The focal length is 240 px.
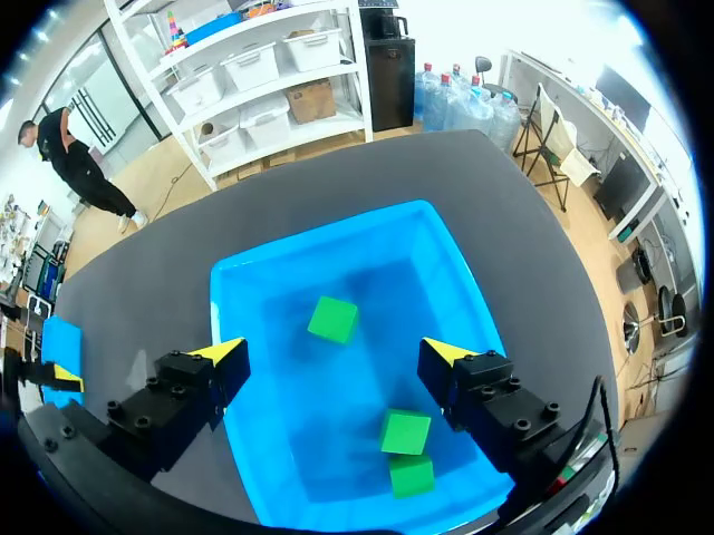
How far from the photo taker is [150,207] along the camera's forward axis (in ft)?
4.891

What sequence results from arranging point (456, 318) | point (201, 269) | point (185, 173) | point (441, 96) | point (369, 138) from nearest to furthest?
point (456, 318), point (201, 269), point (441, 96), point (369, 138), point (185, 173)

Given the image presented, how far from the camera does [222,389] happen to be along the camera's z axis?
8.2 centimetres

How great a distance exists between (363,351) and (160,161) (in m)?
2.912

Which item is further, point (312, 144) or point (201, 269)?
point (312, 144)

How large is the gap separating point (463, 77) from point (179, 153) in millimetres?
2620

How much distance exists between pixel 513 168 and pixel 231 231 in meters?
0.397

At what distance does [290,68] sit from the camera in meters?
0.998

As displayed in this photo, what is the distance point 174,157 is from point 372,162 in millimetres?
2486

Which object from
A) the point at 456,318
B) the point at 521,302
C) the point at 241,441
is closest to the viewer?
the point at 241,441

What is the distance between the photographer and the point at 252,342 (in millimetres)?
176

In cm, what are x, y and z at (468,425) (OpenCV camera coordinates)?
(4.7, 6.3, 6.4)

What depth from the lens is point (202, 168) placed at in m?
1.237

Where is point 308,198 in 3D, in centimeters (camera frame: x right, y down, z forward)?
(-4.1, -7.3, 27.3)

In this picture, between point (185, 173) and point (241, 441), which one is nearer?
point (241, 441)

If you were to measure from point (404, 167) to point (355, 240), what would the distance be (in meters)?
0.167

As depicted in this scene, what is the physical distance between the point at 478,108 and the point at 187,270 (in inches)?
55.22

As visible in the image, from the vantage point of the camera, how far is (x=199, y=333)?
0.212 metres

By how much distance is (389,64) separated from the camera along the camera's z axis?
1009 mm

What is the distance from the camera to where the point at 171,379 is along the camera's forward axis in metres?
0.064

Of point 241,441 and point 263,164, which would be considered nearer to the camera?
point 241,441

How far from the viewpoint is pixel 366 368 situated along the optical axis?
175 millimetres

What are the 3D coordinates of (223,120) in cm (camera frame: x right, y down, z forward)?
(-69.8, -81.7, 107.2)
